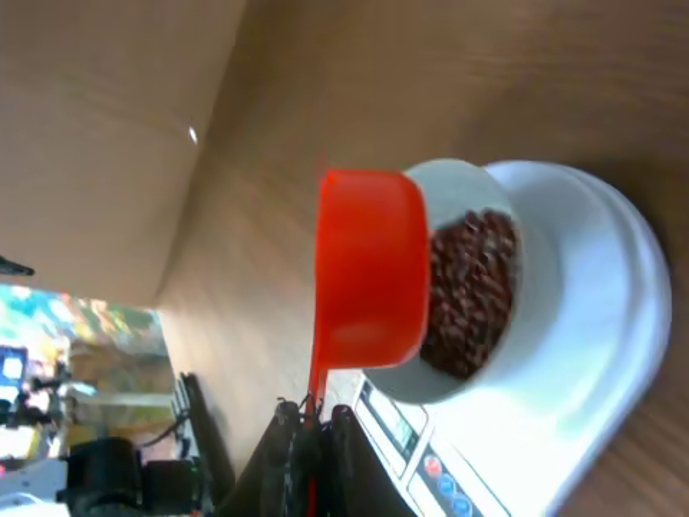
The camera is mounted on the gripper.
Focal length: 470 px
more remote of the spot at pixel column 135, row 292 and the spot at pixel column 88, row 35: The spot at pixel column 135, row 292
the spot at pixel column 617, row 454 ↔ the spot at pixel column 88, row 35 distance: 95.1 cm
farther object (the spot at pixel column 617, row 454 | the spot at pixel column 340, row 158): The spot at pixel column 340, row 158
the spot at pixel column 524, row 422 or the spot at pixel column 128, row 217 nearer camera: The spot at pixel column 524, row 422
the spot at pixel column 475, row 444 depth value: 25.8 cm
